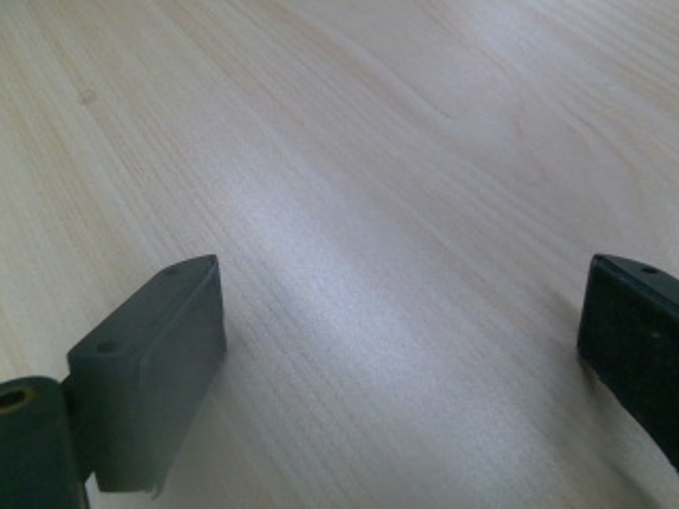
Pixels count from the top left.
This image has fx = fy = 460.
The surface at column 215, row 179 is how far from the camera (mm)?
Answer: Approximately 129 millimetres
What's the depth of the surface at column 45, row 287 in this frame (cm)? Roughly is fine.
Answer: Approximately 12 centimetres
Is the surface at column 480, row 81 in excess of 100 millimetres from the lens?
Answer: Yes
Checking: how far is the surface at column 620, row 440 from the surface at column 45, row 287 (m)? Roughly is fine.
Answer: Approximately 0.13 metres
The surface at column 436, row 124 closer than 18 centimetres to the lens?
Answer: Yes
